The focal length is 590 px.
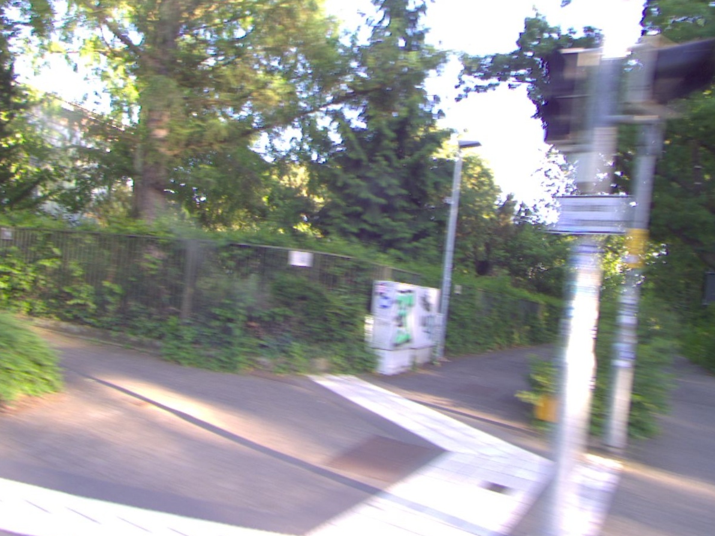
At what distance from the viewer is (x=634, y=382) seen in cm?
746

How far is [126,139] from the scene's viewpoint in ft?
36.1

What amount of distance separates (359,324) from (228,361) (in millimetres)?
2167

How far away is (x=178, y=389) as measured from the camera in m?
7.01

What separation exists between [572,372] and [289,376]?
3.84m

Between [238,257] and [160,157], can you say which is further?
[160,157]

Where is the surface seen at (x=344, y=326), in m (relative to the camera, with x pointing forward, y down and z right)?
(9.35, 0.89, -0.22)

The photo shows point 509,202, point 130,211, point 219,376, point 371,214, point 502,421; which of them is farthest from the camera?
point 509,202

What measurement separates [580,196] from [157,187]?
9749mm

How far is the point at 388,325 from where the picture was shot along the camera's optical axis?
968cm

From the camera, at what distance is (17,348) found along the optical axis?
18.7 feet

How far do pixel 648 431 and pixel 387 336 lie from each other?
3.93 meters

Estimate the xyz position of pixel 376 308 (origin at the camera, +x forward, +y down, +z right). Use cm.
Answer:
(979, 65, 30)

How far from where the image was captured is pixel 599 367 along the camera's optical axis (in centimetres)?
808

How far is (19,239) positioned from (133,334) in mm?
3584

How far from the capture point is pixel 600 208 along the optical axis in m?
3.67

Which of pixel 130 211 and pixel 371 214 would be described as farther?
pixel 130 211

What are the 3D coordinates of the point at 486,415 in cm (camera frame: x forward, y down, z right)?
(763, 183, 165)

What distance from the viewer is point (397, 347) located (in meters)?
9.77

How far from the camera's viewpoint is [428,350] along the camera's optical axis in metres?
11.4

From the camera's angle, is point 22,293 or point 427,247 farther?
point 427,247

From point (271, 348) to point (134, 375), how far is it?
2.06 metres

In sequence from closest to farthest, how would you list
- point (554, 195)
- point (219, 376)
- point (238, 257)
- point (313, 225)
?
1. point (554, 195)
2. point (219, 376)
3. point (238, 257)
4. point (313, 225)
